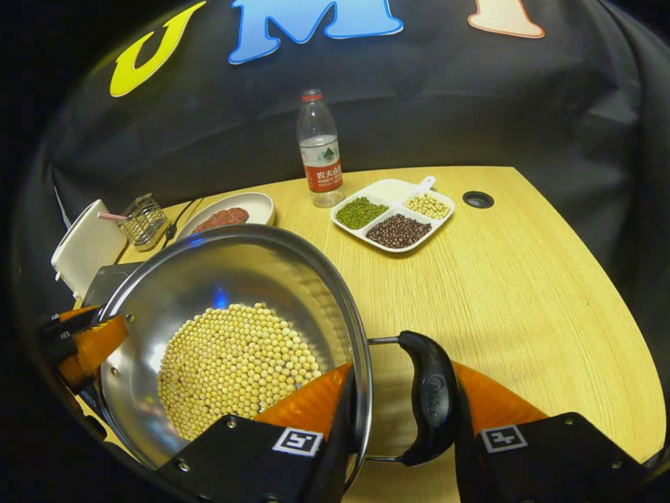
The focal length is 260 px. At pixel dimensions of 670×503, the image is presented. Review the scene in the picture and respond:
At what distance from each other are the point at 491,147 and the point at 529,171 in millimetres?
119

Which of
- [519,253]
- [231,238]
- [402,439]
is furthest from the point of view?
[519,253]

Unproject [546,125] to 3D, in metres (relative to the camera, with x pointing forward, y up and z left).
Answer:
(0.346, 0.319, -0.420)

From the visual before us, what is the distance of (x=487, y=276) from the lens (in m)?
0.264

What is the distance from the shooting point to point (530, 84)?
0.297 meters

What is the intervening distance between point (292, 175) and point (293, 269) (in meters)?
0.424

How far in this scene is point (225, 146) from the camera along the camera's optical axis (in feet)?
1.715

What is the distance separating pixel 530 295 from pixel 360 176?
40.9 cm

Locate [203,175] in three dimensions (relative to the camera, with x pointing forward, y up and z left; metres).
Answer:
(0.577, 0.218, 0.350)

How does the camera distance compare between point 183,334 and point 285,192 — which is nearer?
point 183,334

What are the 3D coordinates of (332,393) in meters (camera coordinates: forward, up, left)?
(0.104, -0.074, 0.005)

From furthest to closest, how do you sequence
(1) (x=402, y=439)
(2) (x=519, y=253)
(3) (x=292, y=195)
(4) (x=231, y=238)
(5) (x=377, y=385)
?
(3) (x=292, y=195)
(2) (x=519, y=253)
(4) (x=231, y=238)
(5) (x=377, y=385)
(1) (x=402, y=439)

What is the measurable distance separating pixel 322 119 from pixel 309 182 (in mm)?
123

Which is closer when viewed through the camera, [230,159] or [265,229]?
[265,229]

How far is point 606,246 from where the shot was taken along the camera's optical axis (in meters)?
0.407

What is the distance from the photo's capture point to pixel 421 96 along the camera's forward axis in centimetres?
39.4

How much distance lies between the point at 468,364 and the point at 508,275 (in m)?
0.138

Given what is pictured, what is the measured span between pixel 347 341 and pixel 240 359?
118 millimetres

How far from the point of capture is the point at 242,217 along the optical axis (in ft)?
1.510

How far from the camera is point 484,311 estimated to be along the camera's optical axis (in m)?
0.232

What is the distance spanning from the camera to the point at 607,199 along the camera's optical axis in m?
0.359

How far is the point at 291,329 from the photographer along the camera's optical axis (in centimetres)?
21.6
